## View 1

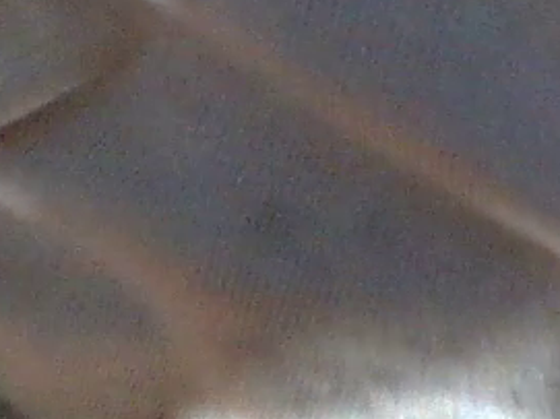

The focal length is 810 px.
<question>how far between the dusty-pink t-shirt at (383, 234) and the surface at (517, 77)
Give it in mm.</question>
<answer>Close to 22 millimetres.</answer>
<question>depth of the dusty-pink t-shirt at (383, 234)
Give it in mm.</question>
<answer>Close to 86 millimetres.</answer>
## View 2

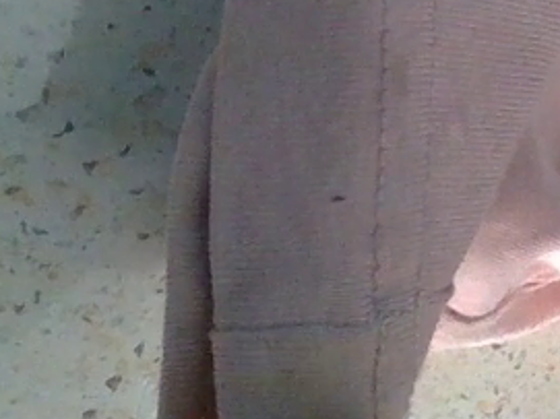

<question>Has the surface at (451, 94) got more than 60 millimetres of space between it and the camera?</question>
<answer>yes</answer>
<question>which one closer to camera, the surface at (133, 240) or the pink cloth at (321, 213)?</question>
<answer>The pink cloth at (321, 213) is nearer.</answer>
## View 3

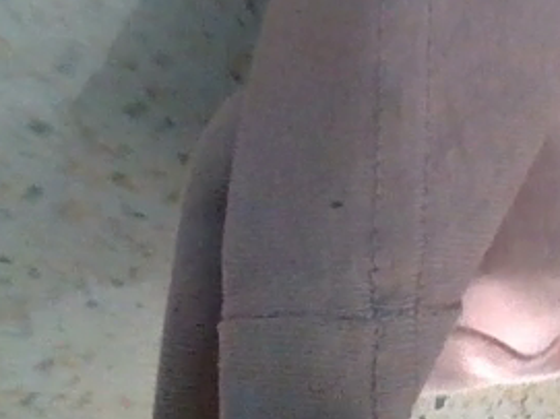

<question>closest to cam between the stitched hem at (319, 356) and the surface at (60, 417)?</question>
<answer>The stitched hem at (319, 356).</answer>
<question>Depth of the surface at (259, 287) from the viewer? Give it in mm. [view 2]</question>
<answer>98 millimetres, roughly.</answer>
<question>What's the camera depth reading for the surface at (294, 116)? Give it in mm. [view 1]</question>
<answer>About 84 millimetres from the camera.</answer>
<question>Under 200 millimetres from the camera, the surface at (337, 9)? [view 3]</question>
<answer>yes</answer>
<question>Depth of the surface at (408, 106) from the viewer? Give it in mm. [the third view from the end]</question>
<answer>I'd say 79 millimetres.</answer>
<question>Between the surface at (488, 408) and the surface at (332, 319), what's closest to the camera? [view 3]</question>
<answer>The nearer one is the surface at (332, 319).</answer>
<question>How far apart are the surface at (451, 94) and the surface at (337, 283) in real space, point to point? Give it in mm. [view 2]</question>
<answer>Straight line: 28 millimetres.</answer>
